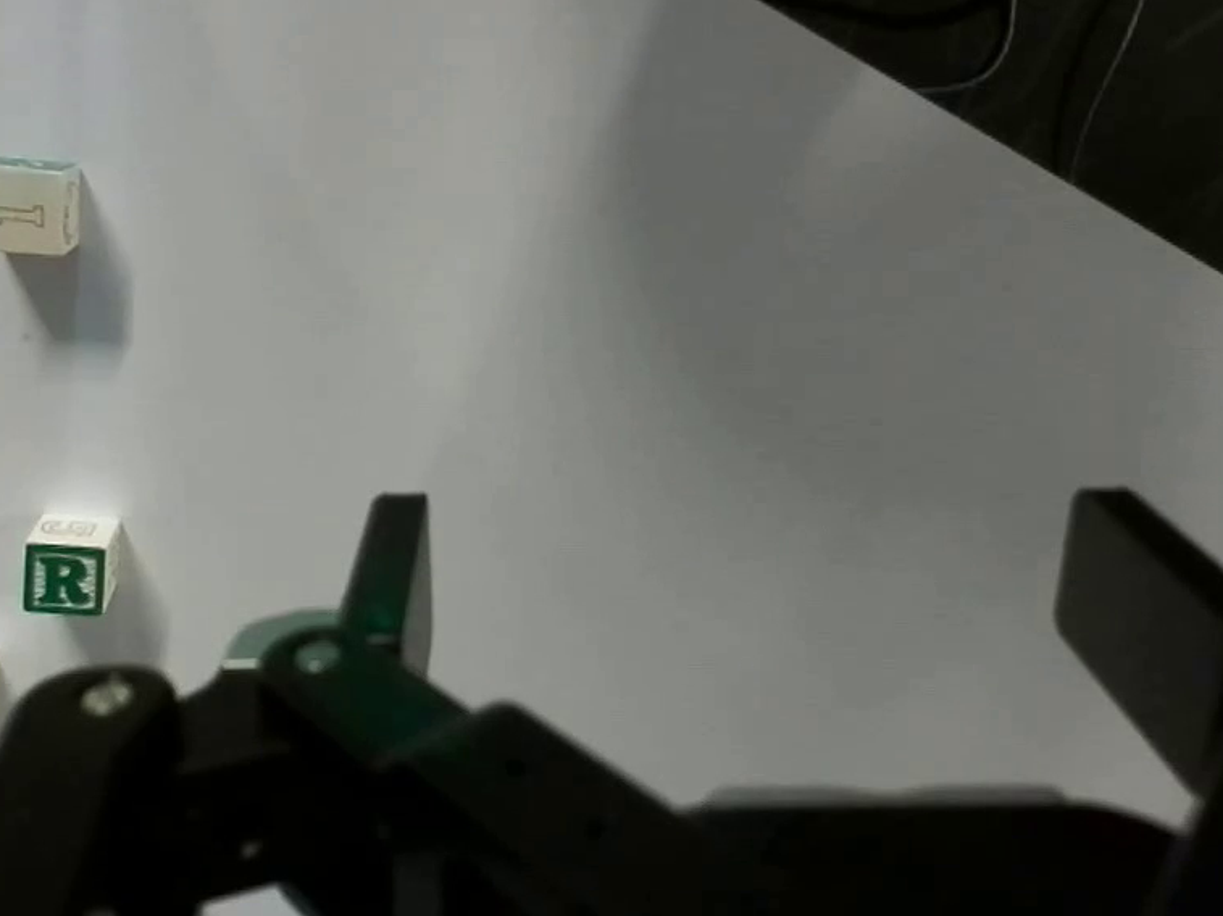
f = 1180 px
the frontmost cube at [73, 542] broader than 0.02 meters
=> yes
